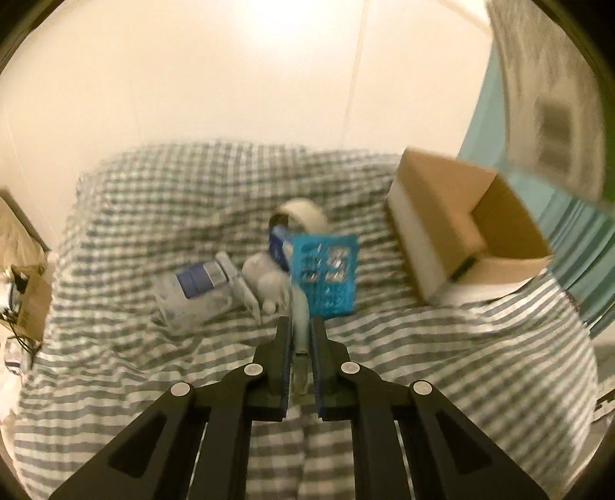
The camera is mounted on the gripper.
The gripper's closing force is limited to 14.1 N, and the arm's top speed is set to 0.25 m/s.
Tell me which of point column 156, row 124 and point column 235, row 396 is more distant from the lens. point column 156, row 124
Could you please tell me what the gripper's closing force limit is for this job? The gripper's closing force is limited to 14.1 N.
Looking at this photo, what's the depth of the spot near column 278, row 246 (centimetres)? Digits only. 28.2
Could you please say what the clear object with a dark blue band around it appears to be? A clear plastic bottle
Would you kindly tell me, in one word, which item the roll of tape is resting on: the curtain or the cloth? Cloth
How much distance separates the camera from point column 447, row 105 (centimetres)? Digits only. 35.8
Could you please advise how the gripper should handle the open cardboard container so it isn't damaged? Grip one wall gently, without crushing
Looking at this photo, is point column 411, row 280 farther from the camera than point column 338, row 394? yes
